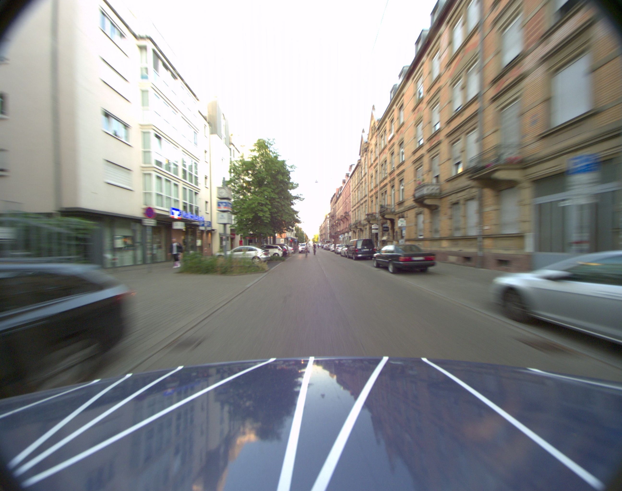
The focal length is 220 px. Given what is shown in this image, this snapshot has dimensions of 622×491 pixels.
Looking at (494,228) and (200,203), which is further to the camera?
(200,203)

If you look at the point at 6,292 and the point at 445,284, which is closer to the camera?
the point at 6,292

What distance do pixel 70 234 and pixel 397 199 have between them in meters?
22.3

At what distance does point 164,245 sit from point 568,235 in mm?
22116

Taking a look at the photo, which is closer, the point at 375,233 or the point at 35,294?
the point at 35,294

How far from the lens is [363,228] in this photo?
3568 cm

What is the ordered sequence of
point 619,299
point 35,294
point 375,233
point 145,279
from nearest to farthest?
point 35,294 → point 619,299 → point 145,279 → point 375,233

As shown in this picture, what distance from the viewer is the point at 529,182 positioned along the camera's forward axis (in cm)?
865

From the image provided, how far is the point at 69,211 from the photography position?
416 inches

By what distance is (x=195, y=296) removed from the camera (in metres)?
7.12

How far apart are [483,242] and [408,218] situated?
8.81 m

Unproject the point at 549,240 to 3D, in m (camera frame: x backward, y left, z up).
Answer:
(-8.13, -8.85, 0.29)

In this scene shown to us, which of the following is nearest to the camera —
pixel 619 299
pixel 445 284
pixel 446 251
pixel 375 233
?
pixel 619 299

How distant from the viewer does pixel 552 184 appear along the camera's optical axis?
807 centimetres

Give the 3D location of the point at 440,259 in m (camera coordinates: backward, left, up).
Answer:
(-14.38, -8.46, -0.74)

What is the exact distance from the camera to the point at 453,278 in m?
9.22

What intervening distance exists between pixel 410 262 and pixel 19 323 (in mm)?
10498

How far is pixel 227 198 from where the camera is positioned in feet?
39.5

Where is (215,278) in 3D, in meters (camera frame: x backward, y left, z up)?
(-10.40, 4.59, -1.47)

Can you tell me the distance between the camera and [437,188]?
1443 cm

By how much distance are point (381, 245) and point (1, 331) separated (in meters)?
27.6

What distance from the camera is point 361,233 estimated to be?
122ft

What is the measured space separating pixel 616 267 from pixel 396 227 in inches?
784
